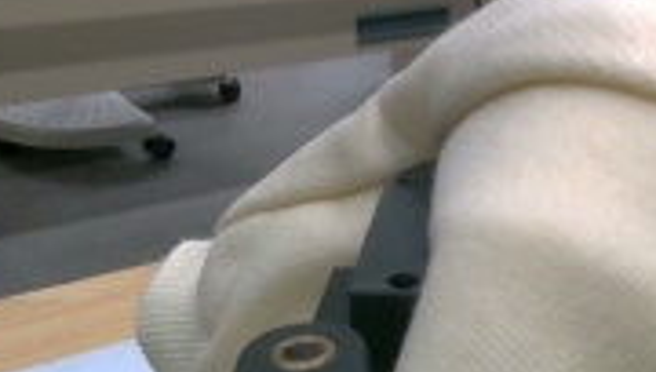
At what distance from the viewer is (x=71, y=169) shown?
1.914m

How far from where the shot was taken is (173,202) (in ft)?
5.833

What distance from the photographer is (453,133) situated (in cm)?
9.2

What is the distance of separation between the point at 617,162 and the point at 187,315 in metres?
0.096

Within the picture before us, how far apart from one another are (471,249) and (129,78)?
1508 millimetres

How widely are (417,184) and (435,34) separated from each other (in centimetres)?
164.7

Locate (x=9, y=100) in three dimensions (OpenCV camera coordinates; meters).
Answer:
(-0.528, -0.146, 1.470)

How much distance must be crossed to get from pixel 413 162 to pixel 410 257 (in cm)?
2.5

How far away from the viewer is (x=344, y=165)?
11.9cm

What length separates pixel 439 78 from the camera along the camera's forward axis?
0.309 feet

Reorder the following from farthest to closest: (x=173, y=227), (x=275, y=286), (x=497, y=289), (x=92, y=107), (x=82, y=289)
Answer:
(x=92, y=107) > (x=173, y=227) > (x=82, y=289) > (x=275, y=286) > (x=497, y=289)

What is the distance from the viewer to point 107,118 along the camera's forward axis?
1897 millimetres

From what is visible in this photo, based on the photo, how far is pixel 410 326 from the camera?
8.1cm

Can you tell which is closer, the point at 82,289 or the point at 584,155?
the point at 584,155

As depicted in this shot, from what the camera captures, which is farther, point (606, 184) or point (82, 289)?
point (82, 289)

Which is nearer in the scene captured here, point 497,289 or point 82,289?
point 497,289

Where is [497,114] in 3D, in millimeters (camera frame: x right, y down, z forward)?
(19, -8, 85)

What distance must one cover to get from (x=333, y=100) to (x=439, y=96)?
215.2 cm

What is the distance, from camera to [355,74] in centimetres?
239.1

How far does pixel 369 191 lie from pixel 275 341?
45 mm

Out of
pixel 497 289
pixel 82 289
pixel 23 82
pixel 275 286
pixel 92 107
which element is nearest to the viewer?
pixel 497 289

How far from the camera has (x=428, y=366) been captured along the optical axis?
7.4 cm

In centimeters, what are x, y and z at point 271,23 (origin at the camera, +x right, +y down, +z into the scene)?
(-10.0, -31.1, 156.4)
